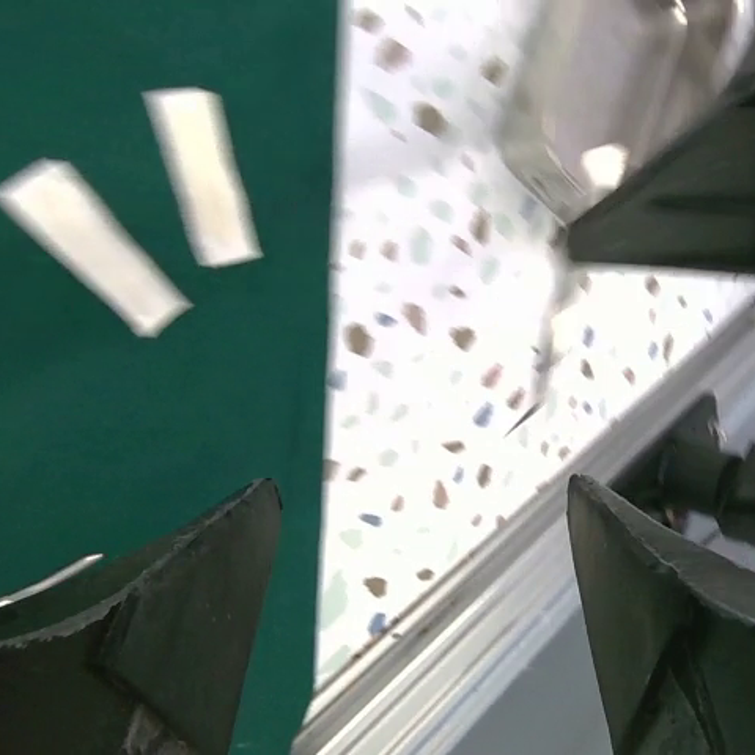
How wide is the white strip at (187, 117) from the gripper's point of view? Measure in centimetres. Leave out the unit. 2.8
